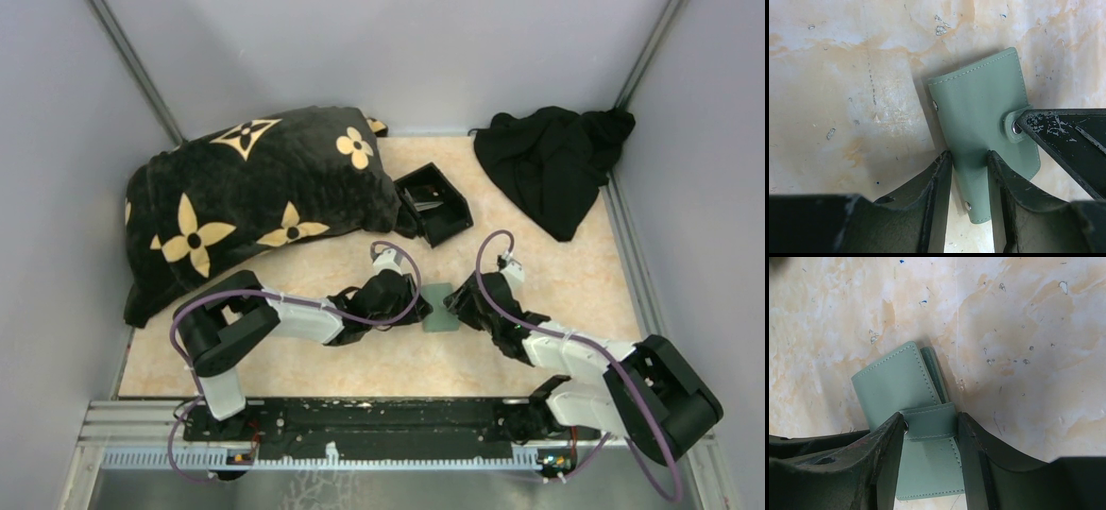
(1) Work out how far the gripper fingertips are from the snapped-shut card holder at (978, 101).
Solution: 0.036 meters
